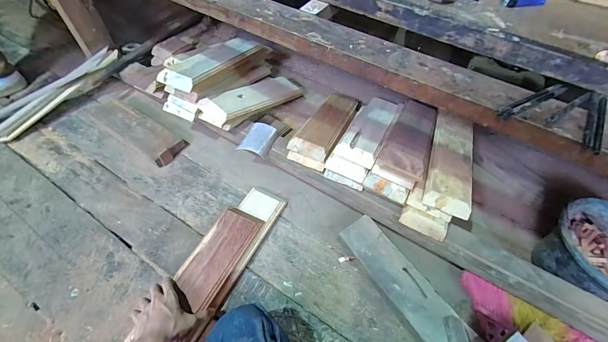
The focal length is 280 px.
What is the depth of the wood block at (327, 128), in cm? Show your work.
Endpoints: (345, 95), (304, 155)
Physical size ≈ 22.5 cm
Apparent size = √((345 - 304)² + (155 - 95)²) = 73 px
Depth = focal length · physical size / apparent size = 280 · 22.5 / 73 = 86.3 cm
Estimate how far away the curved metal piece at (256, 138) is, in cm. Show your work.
Endpoints: (236, 149), (276, 129)
Physical size ≈ 12.8 cm
Apparent size = √((276 - 236)² + (149 - 129)²) = 45 px
Depth = focal length · physical size / apparent size = 280 · 12.8 / 45 = 79.6 cm
